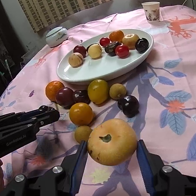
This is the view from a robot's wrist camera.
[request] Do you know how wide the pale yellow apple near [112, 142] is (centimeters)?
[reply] 4.4 cm
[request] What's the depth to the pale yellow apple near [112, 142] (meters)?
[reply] 0.111 m
